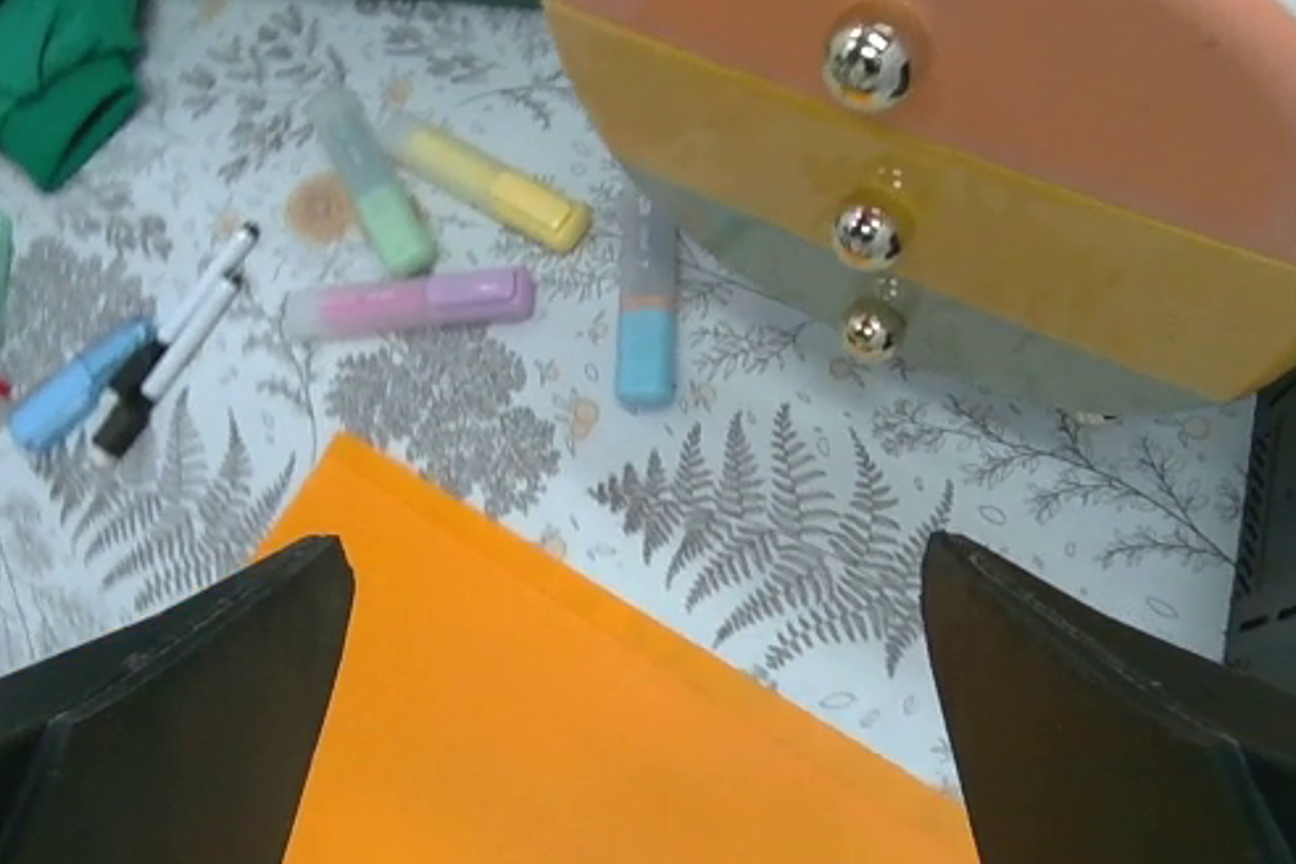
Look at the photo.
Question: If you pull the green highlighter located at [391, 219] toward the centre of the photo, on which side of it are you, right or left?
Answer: Right.

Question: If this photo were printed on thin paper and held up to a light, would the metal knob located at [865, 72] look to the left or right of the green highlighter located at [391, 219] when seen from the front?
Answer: Right.

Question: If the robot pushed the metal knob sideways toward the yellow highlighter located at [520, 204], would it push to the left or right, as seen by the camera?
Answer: Left.

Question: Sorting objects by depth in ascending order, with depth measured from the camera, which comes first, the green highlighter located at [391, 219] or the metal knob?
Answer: The metal knob.

